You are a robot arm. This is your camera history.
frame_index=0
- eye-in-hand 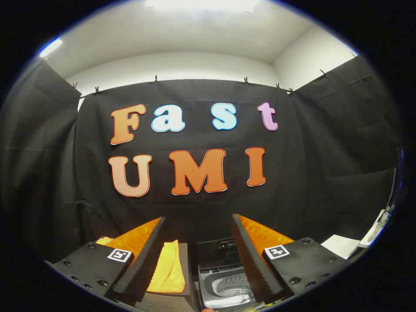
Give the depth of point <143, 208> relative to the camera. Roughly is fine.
about 798 millimetres

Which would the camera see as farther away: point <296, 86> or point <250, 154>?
point <296, 86>

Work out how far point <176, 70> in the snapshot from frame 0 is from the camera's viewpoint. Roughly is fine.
about 1180 millimetres

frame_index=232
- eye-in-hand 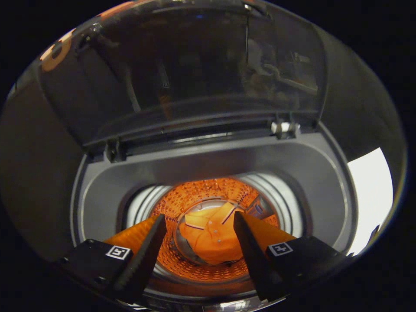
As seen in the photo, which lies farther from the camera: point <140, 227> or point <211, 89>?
point <211, 89>

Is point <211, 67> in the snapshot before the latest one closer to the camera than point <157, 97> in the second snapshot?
nope

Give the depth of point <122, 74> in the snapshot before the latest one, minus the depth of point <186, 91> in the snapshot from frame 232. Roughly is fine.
915 millimetres

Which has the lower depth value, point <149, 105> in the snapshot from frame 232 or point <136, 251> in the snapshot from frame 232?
point <136, 251> in the snapshot from frame 232

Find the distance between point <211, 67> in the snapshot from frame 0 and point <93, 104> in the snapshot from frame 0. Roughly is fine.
about 1297 millimetres

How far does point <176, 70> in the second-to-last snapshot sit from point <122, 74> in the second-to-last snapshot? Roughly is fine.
about 628 millimetres

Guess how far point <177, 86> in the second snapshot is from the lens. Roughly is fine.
about 145 millimetres

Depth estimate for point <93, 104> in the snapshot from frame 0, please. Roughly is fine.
about 812 millimetres

